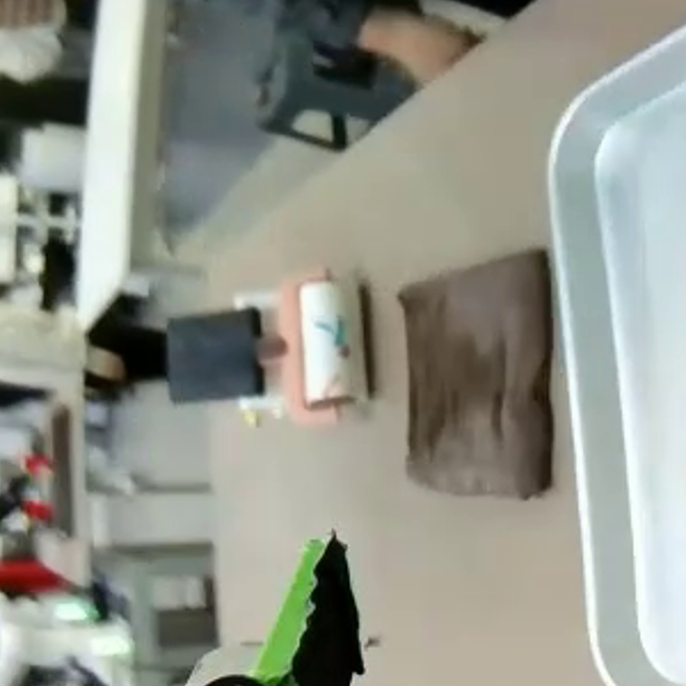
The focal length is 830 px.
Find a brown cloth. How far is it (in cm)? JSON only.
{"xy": [481, 337], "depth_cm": 56.9}
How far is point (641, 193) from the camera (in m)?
0.46
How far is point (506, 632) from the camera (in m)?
0.53
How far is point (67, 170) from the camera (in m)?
4.96
